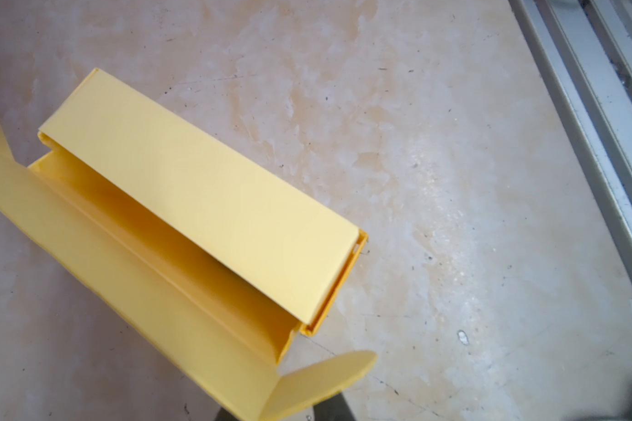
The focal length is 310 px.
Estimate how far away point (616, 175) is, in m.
0.21
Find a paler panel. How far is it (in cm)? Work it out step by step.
Pixel: (199, 197)
Opposite edges: (178, 231), (236, 151)
Apparent span = sqrt((236 - 178)^2 + (231 - 151)^2) = 99 px
Real span: about 3.8 cm
Depth = focal length * real span / apparent span = 310 * 3.8 / 99 = 11.9 cm
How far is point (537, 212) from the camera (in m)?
0.21
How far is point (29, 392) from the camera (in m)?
0.22
